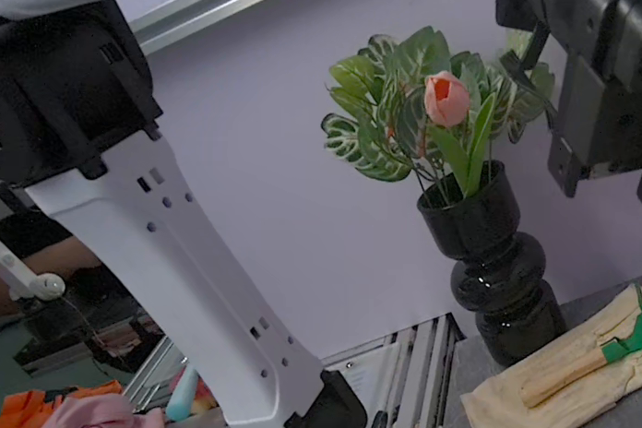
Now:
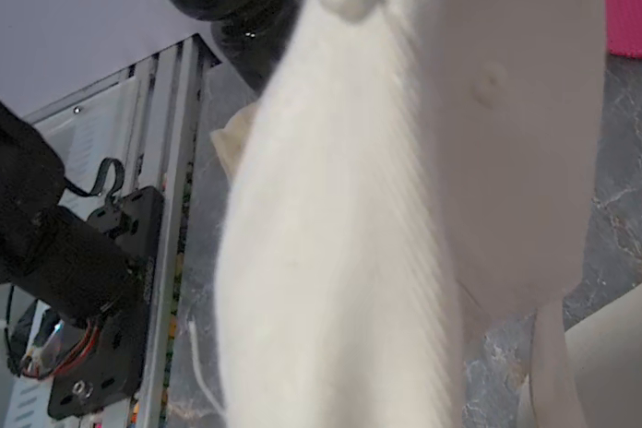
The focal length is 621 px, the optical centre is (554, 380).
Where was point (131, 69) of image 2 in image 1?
[394, 336]
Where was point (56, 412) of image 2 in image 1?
out of view
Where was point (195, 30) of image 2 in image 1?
[450, 312]
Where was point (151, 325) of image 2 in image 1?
out of view
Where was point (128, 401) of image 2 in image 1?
out of view
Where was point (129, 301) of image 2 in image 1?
out of view
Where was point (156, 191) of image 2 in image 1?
out of view
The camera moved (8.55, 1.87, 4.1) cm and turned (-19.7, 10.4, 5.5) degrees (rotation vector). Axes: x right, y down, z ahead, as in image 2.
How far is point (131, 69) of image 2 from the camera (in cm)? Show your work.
Same point in image 1: (394, 336)
Lens distortion: small, but non-square pixels can throw off triangulation
Depth: about 66.7 cm
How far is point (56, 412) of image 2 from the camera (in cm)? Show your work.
Same point in image 1: out of view, so can't triangulate
Depth: about 45.0 cm
